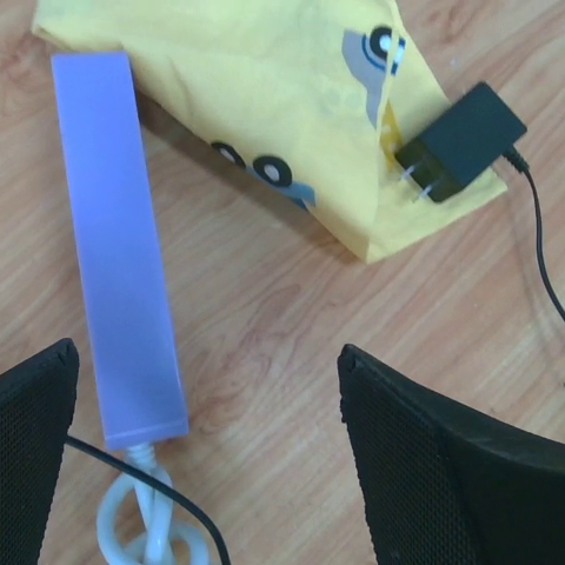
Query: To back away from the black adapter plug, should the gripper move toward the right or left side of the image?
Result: left
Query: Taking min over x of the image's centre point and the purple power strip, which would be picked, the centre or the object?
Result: the object
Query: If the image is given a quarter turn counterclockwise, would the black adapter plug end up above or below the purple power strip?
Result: above
